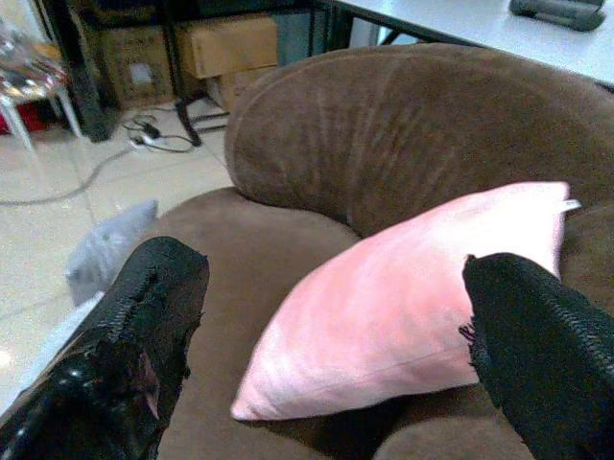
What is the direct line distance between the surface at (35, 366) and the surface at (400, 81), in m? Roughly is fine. It comes to 0.74 m.
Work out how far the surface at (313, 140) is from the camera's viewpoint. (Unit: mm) Somewhere near 768 mm.
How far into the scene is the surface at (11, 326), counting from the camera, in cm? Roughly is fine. Approximately 103 cm.
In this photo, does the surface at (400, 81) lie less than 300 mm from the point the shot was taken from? no
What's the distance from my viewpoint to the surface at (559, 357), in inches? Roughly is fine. That's 3 in.
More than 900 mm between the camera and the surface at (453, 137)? no
